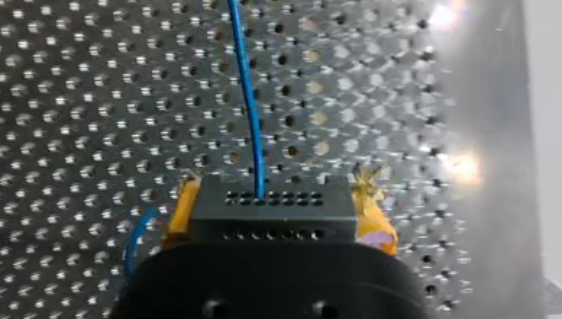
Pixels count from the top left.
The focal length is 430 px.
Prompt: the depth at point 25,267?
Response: 31.2 centimetres.

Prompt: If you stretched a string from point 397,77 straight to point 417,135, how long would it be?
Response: Close to 4.1 centimetres.

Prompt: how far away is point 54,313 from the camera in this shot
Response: 31.1 centimetres, roughly.

